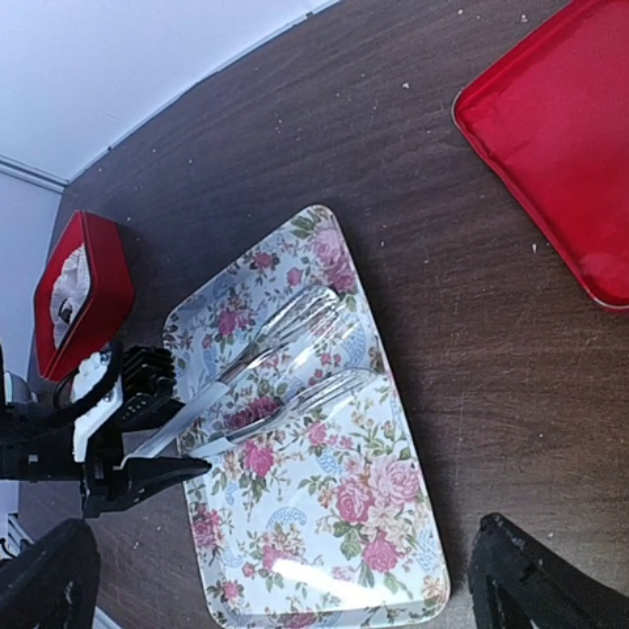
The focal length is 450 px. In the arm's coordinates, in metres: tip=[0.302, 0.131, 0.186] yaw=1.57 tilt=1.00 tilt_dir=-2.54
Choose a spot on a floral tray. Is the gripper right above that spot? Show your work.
Floral tray: at (315, 524)
Spot straight below the gripper: (491, 488)
Gap right in the picture ≈ -0.123 m
Gap up in the picture ≈ -0.021 m
Picture right, in the arm's axes = (cos(yaw), sin(yaw)) = (cos(1.57), sin(1.57)) = (0.001, 1.000)
Picture up, in the arm's axes = (-sin(yaw), cos(yaw)) = (-1.000, 0.001)
Move = gap right × picture right + gap up × picture up = -0.123 × (0.001, 1.000) + (-0.021) × (-1.000, 0.001) = (0.021, -0.123) m
Goal = tip + move = (0.302, 0.131) + (0.021, -0.123) = (0.323, 0.008) m
Distance to move = √(0.021² + (-0.123)²) = 0.125 m
Lined up (within 0.02 m)? 0.125 ≥ 0.02, so no
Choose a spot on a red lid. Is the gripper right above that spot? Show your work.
Red lid: at (577, 117)
Spot straight below the gripper: (491, 488)
Gap right in the picture ≈ 0.102 m
Gap up in the picture ≈ 0.205 m
Picture right, in the arm's axes = (cos(yaw), sin(yaw)) = (cos(1.57), sin(1.57)) = (0.001, 1.000)
Picture up, in the arm's axes = (-sin(yaw), cos(yaw)) = (-1.000, 0.001)
Move = gap right × picture right + gap up × picture up = 0.102 × (0.001, 1.000) + 0.205 × (-1.000, 0.001) = (-0.205, 0.102) m
Goal = tip + move = (0.302, 0.131) + (-0.205, 0.102) = (0.097, 0.233) m
Distance to move = √((-0.205)² + 0.102²) = 0.229 m
Lined up (within 0.02 m)? 0.229 ≥ 0.02, so no
